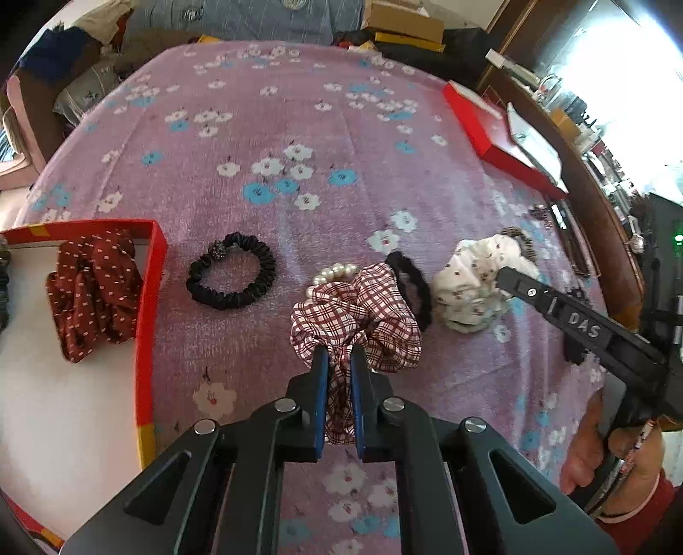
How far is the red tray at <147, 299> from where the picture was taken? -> The depth is 12.6 cm.
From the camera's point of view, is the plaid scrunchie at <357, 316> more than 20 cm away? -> No.
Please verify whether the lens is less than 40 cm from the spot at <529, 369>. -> Yes.
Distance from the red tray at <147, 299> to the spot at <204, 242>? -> ~6.1 cm
